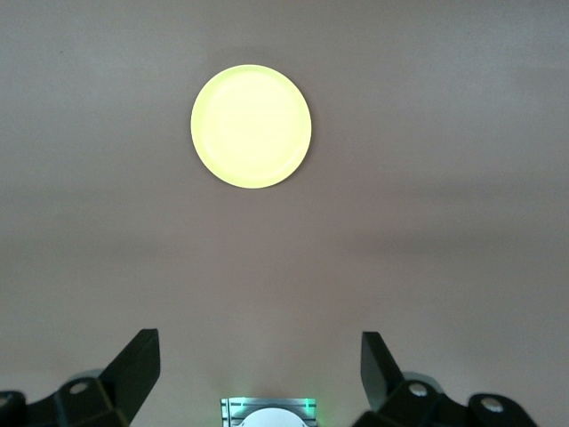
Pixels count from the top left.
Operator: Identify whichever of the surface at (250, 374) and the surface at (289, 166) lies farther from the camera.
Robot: the surface at (250, 374)
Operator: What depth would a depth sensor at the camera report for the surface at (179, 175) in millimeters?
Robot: 567 mm
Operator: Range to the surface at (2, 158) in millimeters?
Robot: 562 mm
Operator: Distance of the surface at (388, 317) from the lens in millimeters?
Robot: 637 mm
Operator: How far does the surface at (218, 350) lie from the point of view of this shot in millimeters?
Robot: 663 mm
